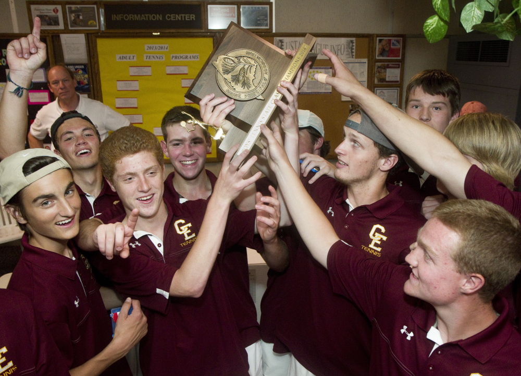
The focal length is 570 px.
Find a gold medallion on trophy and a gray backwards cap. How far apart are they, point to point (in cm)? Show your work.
Gold medallion on trophy: at (242, 74), depth ~ 172.1 cm
Gray backwards cap: at (369, 130), depth ~ 182.7 cm
Difference across the image ~ 43.5 cm
Depth difference = 182.7 - 172.1 = 10.6 cm
Distance = sqrt(difference across the image**2 + depth difference**2) = sqrt(43.5**2 + 10.6**2) = 44.8 cm
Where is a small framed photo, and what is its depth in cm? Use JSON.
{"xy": [49, 16], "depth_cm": 387.4}
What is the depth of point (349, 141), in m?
1.88
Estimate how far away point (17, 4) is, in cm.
384.6
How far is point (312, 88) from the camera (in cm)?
426.6
